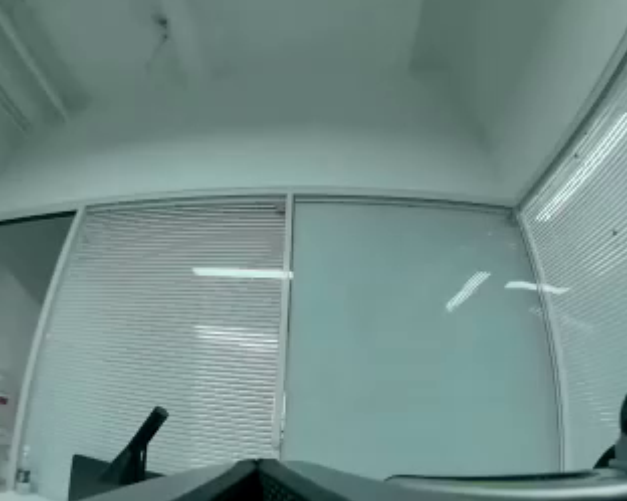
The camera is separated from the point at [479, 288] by 1401 mm.
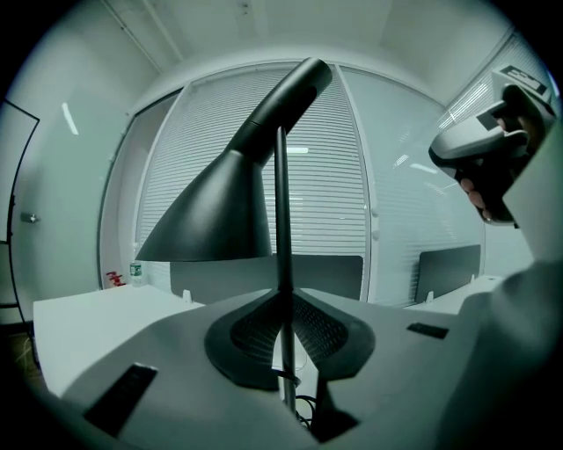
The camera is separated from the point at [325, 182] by 515 mm.
